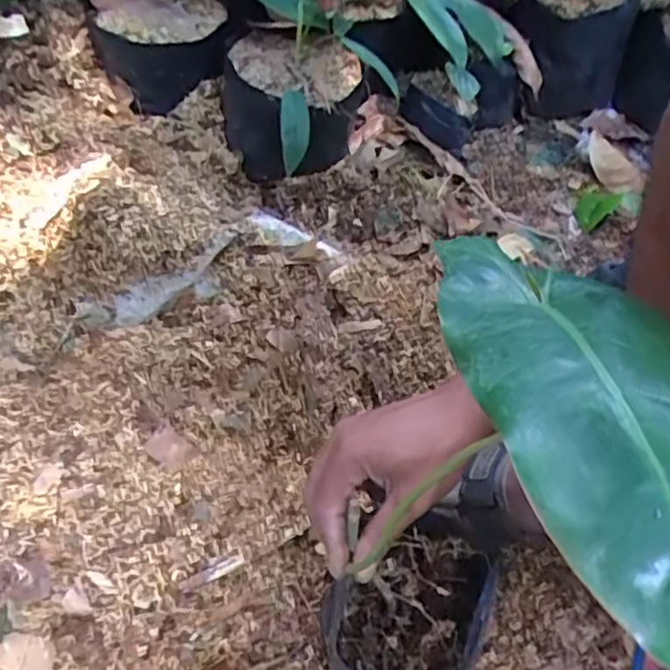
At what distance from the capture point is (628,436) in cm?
19.2

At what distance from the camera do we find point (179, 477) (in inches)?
23.45

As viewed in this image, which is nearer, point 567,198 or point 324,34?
point 324,34

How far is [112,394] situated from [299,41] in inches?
17.19

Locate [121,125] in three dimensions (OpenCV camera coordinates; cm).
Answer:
(-24.4, -23.9, 76.6)

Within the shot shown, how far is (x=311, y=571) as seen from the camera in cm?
60.7

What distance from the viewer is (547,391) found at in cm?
20.7

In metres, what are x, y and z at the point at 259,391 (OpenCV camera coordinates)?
(-0.074, 0.055, 0.660)

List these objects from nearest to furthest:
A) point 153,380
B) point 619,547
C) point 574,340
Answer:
point 619,547
point 574,340
point 153,380

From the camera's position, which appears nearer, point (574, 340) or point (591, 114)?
point (574, 340)

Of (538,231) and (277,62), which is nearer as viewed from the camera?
(277,62)

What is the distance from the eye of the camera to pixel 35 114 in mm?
707

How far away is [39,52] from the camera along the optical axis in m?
0.72

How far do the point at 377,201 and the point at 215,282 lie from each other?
252 millimetres

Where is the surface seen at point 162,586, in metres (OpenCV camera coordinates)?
(-0.140, 0.204, 0.545)

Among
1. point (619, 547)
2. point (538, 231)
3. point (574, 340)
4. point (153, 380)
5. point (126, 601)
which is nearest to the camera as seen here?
point (619, 547)

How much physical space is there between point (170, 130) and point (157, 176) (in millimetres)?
157

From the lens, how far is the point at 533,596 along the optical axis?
1.961ft

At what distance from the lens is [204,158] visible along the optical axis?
78.3cm

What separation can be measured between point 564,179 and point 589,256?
13.4 cm

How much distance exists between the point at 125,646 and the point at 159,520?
98 mm

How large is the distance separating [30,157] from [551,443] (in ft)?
2.14

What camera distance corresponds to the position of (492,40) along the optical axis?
85.8 cm
